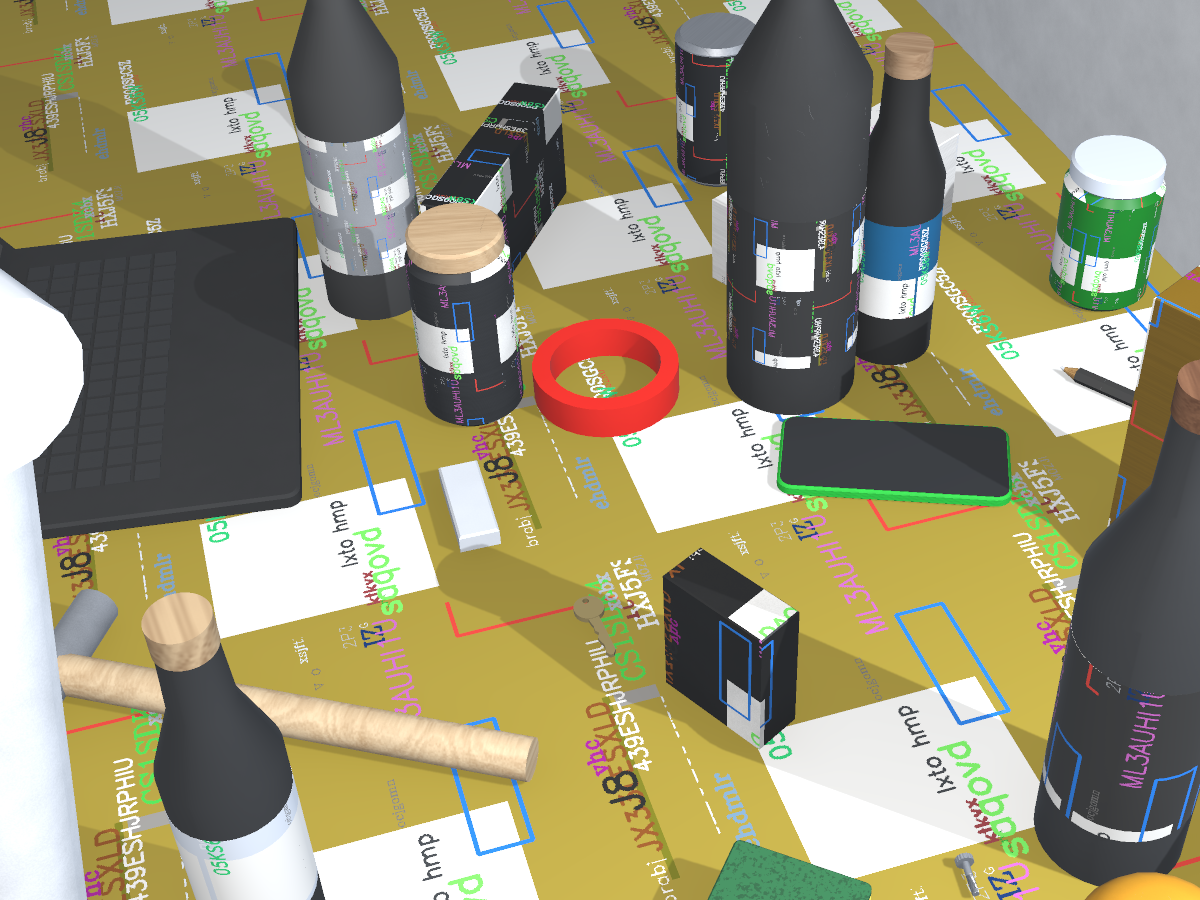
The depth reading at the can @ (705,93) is 132.6 cm.
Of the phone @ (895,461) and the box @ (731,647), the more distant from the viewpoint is the phone.
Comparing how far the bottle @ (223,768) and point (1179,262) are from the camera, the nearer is the bottle @ (223,768).
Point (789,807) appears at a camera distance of 92.7 cm.
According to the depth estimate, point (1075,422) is 115.1 cm from the camera.
